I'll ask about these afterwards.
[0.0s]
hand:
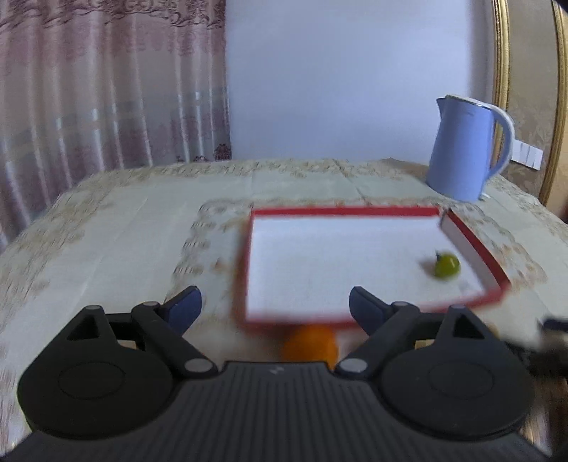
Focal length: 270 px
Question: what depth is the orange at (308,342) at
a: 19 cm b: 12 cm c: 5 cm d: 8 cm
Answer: a: 19 cm

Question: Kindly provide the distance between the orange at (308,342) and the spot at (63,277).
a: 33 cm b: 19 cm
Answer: a: 33 cm

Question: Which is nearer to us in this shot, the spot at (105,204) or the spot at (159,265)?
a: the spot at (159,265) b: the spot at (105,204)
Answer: a: the spot at (159,265)

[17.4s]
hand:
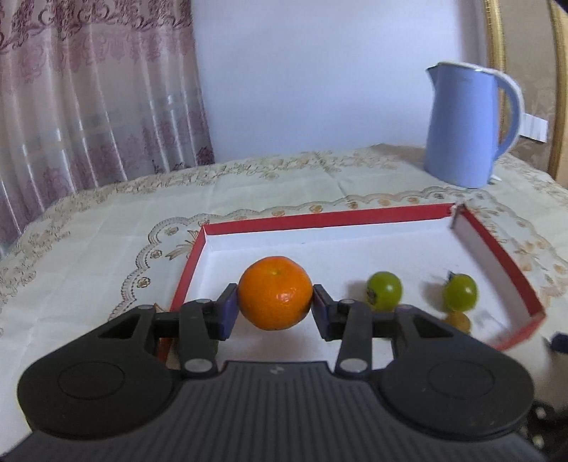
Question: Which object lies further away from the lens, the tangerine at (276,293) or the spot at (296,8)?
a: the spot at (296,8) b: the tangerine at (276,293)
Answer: a: the spot at (296,8)

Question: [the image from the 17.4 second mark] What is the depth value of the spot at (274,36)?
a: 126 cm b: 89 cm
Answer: b: 89 cm

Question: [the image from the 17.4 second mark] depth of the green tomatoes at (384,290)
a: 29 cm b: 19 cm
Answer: b: 19 cm

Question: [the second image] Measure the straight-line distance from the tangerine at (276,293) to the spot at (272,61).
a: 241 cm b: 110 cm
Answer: b: 110 cm

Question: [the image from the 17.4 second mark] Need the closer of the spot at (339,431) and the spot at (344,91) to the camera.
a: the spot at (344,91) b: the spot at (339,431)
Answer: b: the spot at (339,431)

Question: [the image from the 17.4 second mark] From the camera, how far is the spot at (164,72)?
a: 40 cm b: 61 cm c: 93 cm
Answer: c: 93 cm

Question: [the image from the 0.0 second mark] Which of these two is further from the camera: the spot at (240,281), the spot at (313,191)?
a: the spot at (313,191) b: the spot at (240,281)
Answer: a: the spot at (313,191)

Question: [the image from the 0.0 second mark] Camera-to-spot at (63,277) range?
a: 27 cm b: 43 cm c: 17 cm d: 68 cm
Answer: a: 27 cm

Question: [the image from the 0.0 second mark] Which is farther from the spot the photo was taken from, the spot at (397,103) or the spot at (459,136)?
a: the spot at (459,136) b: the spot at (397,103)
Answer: b: the spot at (397,103)

